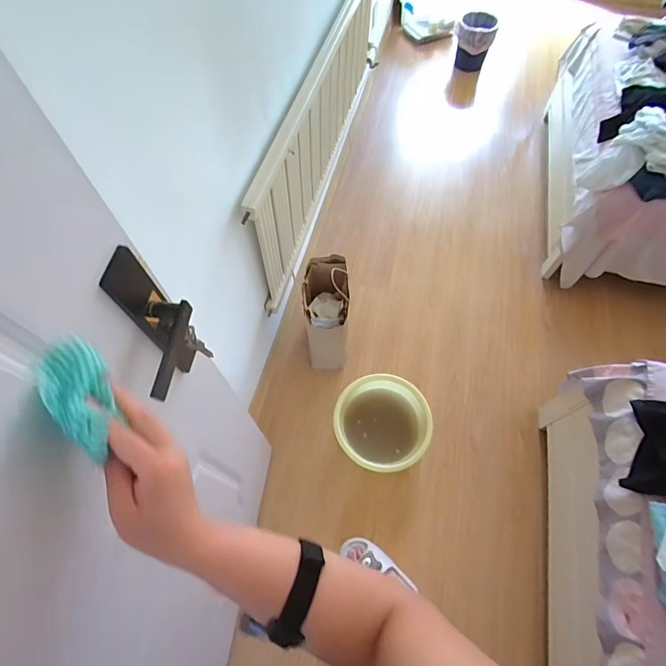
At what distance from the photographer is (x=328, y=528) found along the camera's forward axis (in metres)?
1.29

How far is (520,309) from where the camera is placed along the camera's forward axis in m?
1.62

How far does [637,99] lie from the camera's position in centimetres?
134.9

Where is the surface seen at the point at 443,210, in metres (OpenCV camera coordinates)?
(0.530, -0.591, 1.867)

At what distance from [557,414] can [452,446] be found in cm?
35.6

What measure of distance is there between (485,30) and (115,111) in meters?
2.39

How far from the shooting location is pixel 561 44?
6.370 feet

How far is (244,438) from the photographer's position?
1016 mm

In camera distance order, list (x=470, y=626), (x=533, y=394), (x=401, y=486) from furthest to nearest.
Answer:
(x=533, y=394)
(x=401, y=486)
(x=470, y=626)

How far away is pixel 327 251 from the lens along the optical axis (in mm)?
1737

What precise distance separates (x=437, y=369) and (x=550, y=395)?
0.43 meters

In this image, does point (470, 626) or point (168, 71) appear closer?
point (168, 71)

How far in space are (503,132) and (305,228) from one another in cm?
157.1

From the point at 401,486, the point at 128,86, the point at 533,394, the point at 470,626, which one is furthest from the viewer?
the point at 533,394

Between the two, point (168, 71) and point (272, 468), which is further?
point (272, 468)

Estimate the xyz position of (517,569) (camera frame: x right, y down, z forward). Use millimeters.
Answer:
(559, 718, 1178)

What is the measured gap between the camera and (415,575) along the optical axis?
1195mm

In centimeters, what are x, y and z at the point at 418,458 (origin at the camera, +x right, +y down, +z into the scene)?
(29.3, 43.1, 133.8)

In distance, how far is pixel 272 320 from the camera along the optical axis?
4.523 feet

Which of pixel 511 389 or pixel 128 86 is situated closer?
pixel 128 86

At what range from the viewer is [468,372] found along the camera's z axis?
150.7 centimetres

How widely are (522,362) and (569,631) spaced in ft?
2.79

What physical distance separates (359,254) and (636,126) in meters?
1.04
